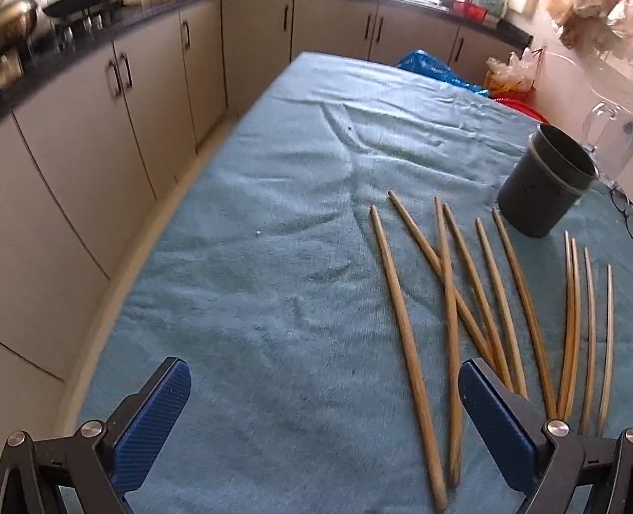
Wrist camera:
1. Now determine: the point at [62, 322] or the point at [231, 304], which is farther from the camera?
point at [62, 322]
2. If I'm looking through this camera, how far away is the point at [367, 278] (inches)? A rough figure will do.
9
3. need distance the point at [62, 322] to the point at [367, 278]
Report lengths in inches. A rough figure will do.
37
